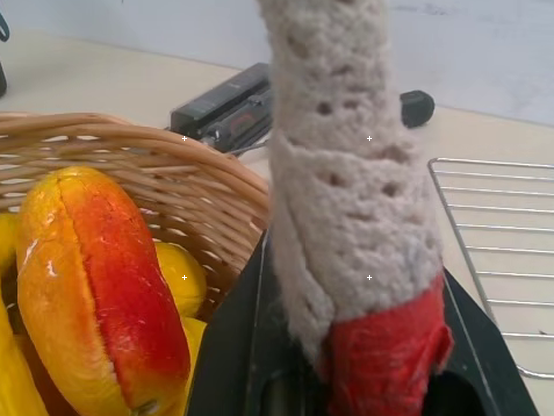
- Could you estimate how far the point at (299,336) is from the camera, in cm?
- 6.2 centimeters
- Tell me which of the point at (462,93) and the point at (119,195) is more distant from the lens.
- the point at (462,93)
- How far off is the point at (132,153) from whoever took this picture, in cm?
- 19.8 centimeters
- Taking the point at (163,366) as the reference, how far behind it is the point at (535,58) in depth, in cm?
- 34.6 centimeters
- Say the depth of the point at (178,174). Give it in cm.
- 20.1 centimeters
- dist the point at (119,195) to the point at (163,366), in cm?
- 6.6 centimeters
